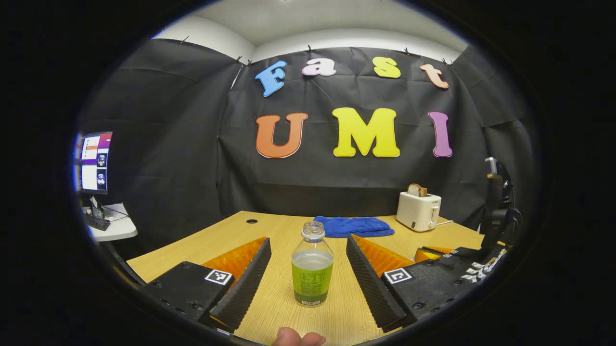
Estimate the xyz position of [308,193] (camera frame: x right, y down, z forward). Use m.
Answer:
(0.003, 0.093, 0.737)

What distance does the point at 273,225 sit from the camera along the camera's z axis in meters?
0.614

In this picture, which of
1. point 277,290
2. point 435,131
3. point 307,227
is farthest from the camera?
point 435,131

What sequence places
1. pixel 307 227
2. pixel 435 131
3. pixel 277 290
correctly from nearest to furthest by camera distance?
1. pixel 307 227
2. pixel 277 290
3. pixel 435 131

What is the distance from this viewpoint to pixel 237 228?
0.545m

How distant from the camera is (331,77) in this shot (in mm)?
738

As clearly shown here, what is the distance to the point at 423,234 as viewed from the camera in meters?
0.414

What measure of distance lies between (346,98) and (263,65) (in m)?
0.741

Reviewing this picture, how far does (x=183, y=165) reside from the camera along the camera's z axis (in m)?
0.641

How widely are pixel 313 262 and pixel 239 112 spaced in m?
0.995

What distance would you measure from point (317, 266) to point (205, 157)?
35.94 inches

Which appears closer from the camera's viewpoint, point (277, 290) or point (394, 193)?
point (277, 290)

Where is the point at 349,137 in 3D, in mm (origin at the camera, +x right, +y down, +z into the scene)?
(203, -220, 709)

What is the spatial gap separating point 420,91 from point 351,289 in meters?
1.100

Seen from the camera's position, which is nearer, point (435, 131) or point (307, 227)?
point (307, 227)

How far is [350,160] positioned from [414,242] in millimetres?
500

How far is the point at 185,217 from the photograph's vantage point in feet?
2.065

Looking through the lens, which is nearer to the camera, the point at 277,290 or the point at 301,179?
the point at 277,290

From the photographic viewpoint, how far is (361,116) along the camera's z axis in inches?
27.52

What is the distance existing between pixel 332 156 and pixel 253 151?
425 millimetres

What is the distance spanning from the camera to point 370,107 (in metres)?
0.689

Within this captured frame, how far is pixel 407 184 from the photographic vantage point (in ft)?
2.136

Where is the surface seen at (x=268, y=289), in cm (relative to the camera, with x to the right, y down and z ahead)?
(-8.0, 26.1, 22.5)
